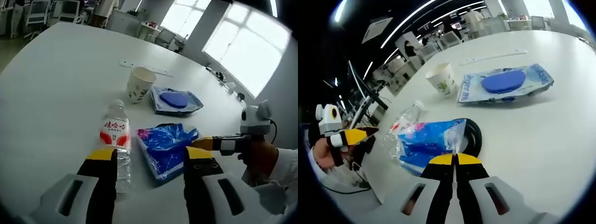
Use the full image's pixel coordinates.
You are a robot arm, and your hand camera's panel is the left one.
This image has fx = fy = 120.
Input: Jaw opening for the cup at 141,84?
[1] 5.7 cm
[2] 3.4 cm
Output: [1]
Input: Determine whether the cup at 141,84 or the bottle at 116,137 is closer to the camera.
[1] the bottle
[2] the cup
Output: [1]
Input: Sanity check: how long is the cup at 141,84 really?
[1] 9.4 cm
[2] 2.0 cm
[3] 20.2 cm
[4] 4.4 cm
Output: [1]
